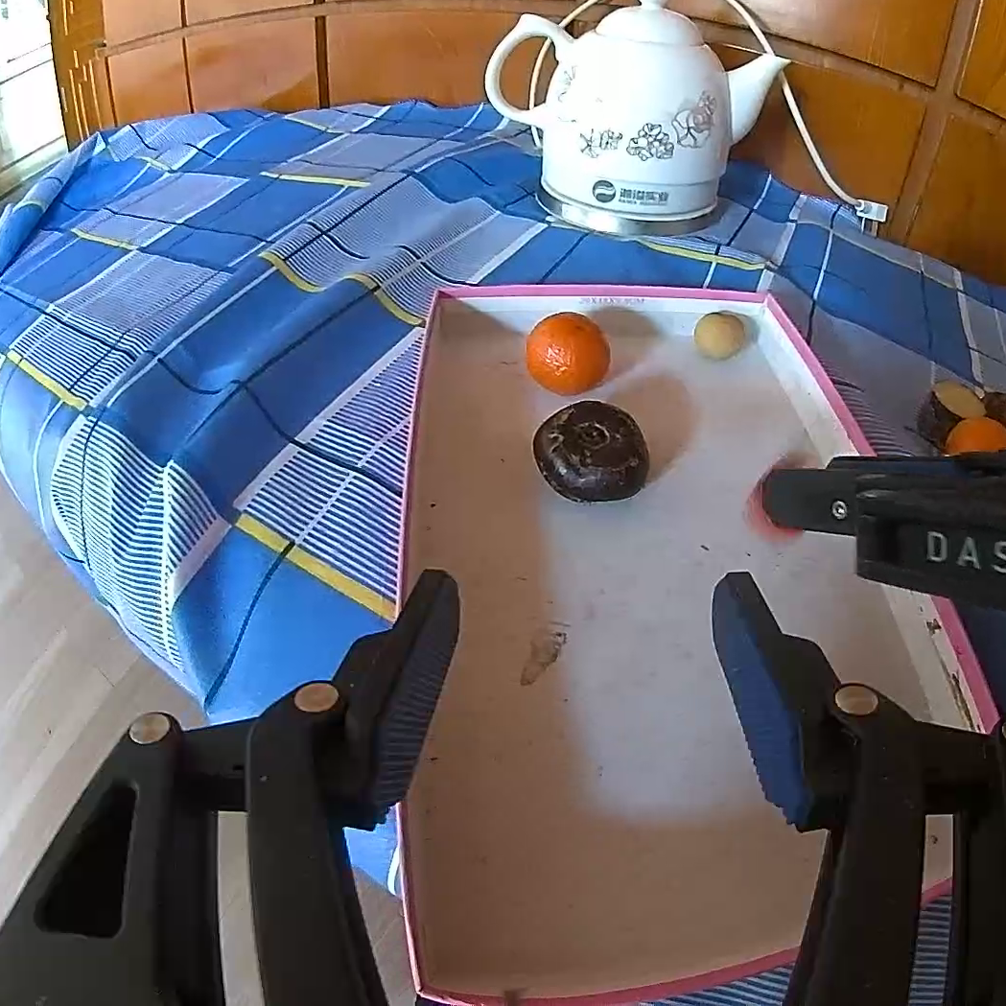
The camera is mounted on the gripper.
- Does dragging the small tan fruit at pixel (x=718, y=333) rightward take it away from the middle of the image?
- yes
- Rejecting the object shown higher in the frame, which of the white kettle or the dark round fruit at pixel (x=590, y=449) would be chosen?
- the dark round fruit
